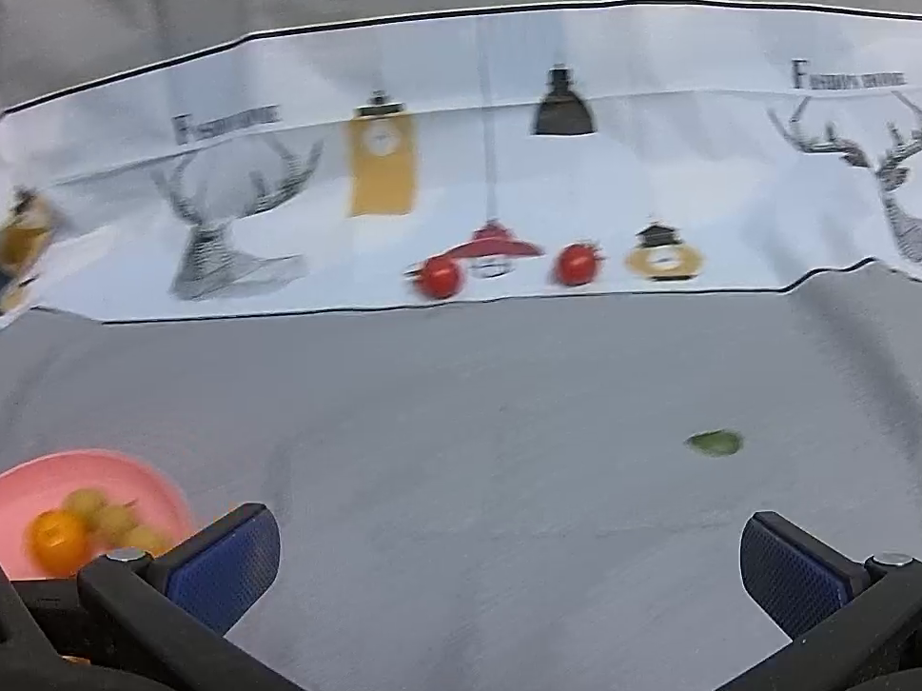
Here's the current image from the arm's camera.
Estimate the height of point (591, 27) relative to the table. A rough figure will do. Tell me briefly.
Relative to the table, the height of point (591, 27) is 138mm.
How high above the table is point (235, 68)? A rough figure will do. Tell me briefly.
Relative to the table, the height of point (235, 68) is 145mm.
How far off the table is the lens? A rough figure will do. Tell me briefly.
The camera is 304mm above the table.
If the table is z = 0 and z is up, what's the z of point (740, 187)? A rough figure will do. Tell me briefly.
Measured up from the table, point (740, 187) is at 16mm.
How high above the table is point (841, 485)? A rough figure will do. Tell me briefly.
Point (841, 485) is 0mm above the table.
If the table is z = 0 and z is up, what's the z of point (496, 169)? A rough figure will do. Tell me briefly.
Point (496, 169) is 27mm above the table.
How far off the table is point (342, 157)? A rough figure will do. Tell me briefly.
Relative to the table, the height of point (342, 157) is 48mm.
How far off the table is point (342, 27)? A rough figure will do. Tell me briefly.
Relative to the table, the height of point (342, 27) is 164mm.
